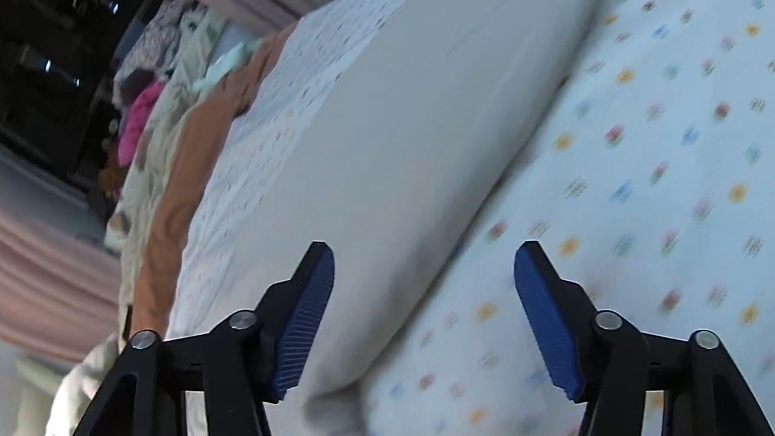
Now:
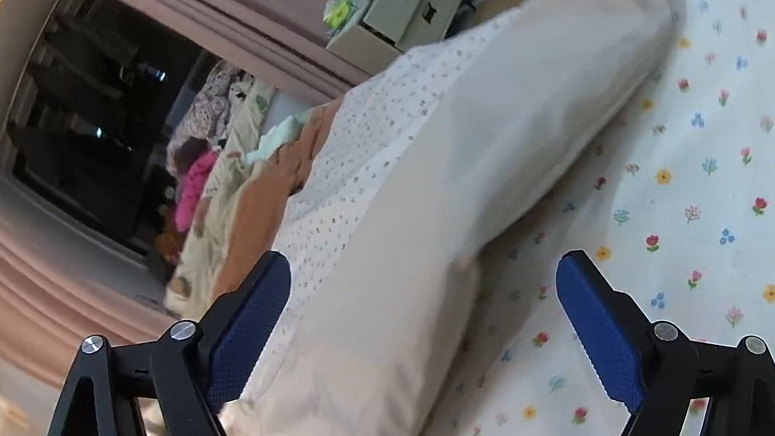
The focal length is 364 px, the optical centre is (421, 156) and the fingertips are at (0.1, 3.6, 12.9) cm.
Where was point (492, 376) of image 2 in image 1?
[443, 274]
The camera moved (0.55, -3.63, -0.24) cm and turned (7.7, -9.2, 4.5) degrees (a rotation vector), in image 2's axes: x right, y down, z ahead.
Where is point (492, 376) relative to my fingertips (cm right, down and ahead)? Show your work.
In image 1: (443, 274)
Lens distortion: too large to triangulate
Estimated depth: about 16.2 cm
Right of the camera: about 3.7 cm
Down from the camera: about 11.4 cm
Offset = (right, down, depth) - fingertips = (3.7, 11.4, 16.2) - (0.1, 3.6, 12.9) = (3.6, 7.8, 3.3) cm
Between the fingers? no
